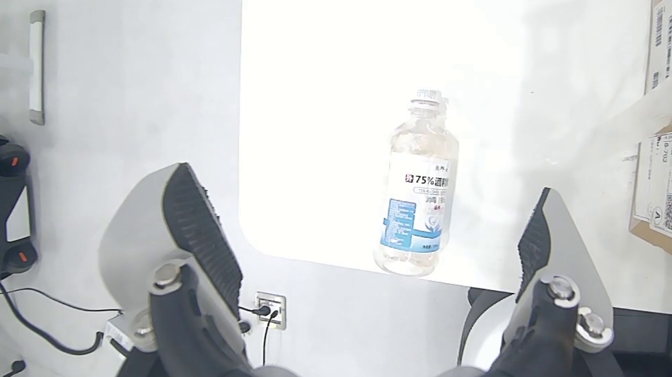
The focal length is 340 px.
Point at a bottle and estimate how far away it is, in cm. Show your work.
Position in the image: (422, 147)
Endpoints: (406, 275), (433, 90)
Size in the image = √((433 - 406)² + (275 - 90)²) = 187 px
Actual size ≈ 17.8 cm
Distance from the camera = focal length · actual size / size in the image = 340 · 17.8 / 187 = 32.4 cm
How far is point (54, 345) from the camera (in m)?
1.45
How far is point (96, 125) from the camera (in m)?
1.28
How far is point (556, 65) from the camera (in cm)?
32.7
